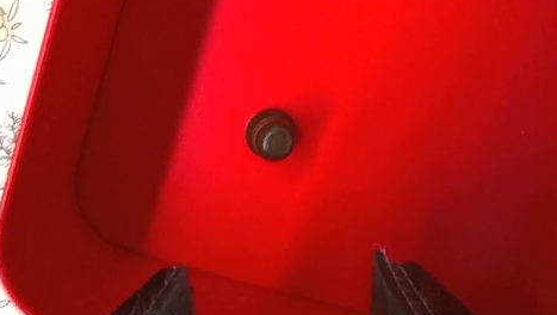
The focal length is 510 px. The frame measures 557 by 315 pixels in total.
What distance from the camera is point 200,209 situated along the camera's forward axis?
0.534ft

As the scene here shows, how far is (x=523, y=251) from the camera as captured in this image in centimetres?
17.2

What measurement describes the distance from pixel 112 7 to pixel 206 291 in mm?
86

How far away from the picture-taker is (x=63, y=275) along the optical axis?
13.2 cm

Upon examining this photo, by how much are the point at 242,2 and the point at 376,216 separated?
80 millimetres

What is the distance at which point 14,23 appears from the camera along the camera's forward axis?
0.508 feet

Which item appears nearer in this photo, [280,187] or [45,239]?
[45,239]

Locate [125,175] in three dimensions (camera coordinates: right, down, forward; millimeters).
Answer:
(-47, 5, 160)

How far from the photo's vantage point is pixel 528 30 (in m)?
0.16

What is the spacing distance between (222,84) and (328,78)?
0.03m

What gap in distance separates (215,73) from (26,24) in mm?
60

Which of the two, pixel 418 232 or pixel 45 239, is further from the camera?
pixel 418 232

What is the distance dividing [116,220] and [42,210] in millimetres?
32

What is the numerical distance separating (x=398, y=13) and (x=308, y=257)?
82 mm

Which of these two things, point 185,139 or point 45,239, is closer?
point 45,239

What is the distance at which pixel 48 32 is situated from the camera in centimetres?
9.9

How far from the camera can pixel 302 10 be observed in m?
0.15

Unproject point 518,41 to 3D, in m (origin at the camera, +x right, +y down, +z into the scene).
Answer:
(0.077, -0.037, 0.161)

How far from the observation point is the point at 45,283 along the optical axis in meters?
0.12

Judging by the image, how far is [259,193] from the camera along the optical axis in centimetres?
16.3

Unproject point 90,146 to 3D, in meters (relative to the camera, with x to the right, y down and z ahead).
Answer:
(-0.058, -0.004, 0.158)
